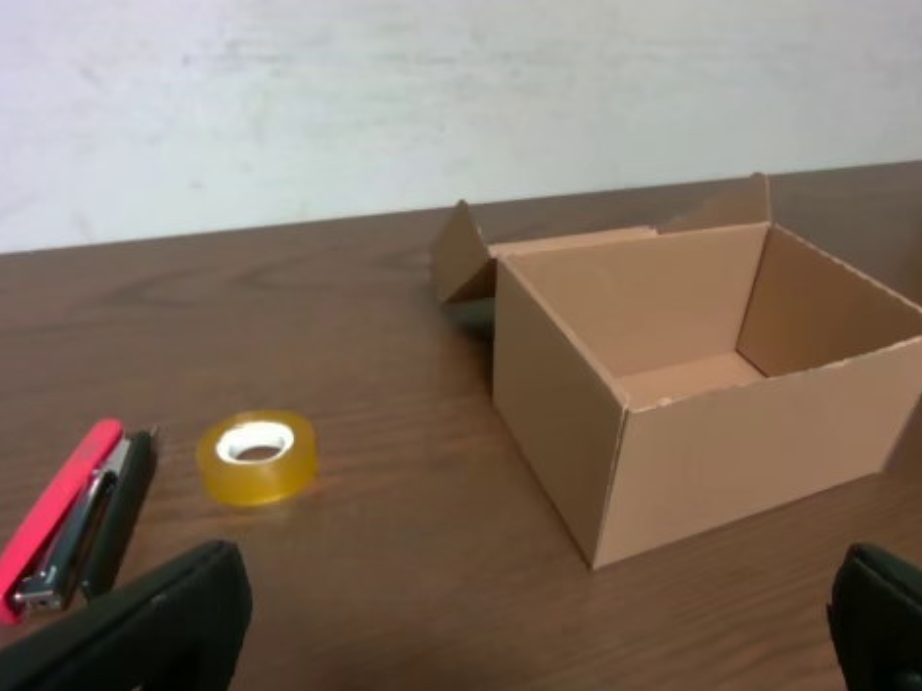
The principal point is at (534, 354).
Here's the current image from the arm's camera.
Using a camera-centered coordinate system with x right, y down, z forward, where is the yellow tape roll, in centimeters?
[-14.1, 6.2, 30.8]
